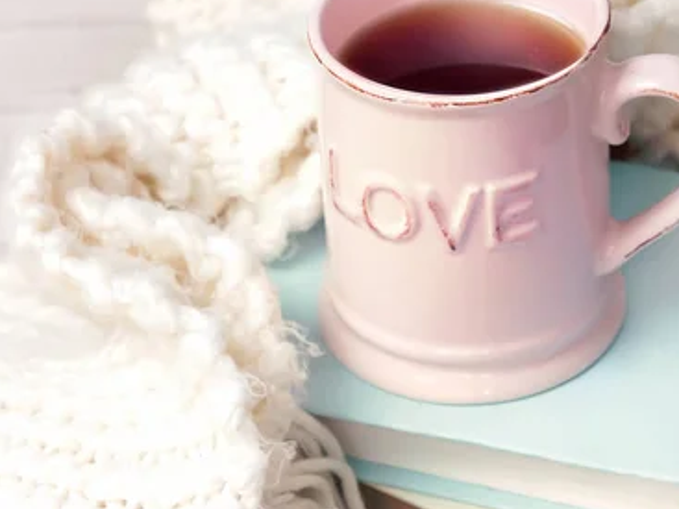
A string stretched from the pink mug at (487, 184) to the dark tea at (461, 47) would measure 64 mm.
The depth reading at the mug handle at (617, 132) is 573 mm.
